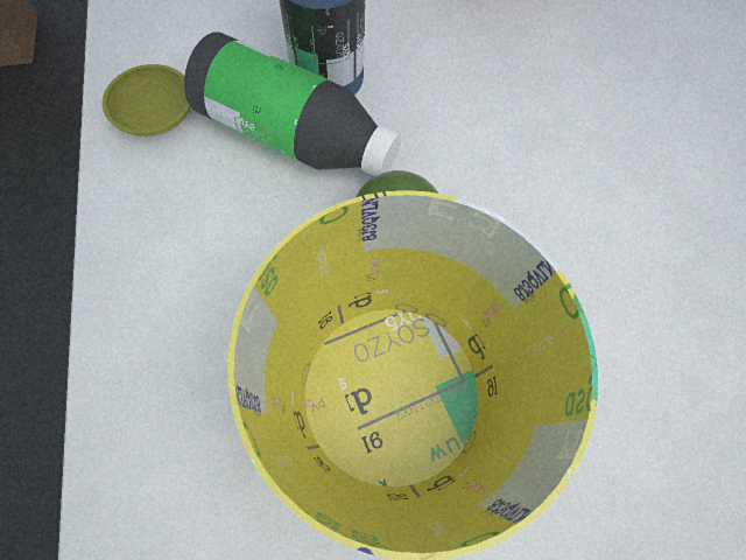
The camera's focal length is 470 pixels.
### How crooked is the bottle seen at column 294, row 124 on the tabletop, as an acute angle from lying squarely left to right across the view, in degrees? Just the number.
28

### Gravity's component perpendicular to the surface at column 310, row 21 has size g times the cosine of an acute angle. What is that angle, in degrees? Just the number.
90

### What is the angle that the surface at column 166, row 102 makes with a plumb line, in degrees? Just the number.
90

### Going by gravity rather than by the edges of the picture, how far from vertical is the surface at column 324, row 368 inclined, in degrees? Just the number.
90

